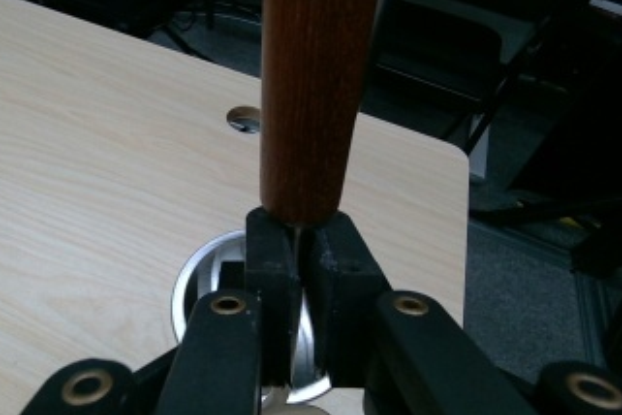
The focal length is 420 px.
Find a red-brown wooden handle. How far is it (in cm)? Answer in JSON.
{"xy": [318, 12], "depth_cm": 6.7}
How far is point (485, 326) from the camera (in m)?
1.06
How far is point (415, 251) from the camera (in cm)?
38.3
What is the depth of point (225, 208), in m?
0.39
